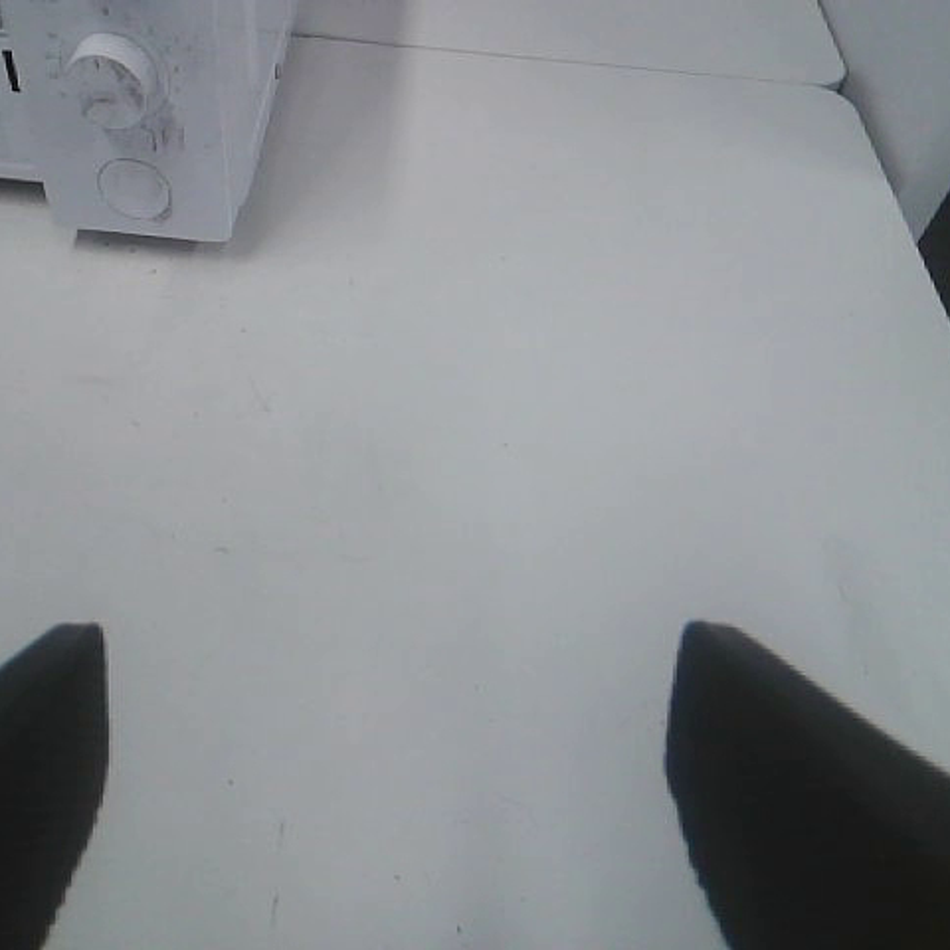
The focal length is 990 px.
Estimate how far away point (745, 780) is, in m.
0.101
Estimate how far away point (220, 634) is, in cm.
39.3
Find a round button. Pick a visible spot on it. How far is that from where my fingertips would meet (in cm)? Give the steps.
Where the fingertips would meet: at (395, 693), depth: about 12.0 cm
Round button: at (131, 187), depth: about 49.3 cm
Forward = object depth - fingertip depth = 49.3 - 12.0 = 37.3 cm
Right of the fingertips: about -13.1 cm
Down from the fingertips: about -15.5 cm
Distance = sqrt(forward^2 + right^2 + down^2) = sqrt(37.3^2 + (-13.1)^2 + (-15.5)^2) = 42.5 cm
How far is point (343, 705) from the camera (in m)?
0.377
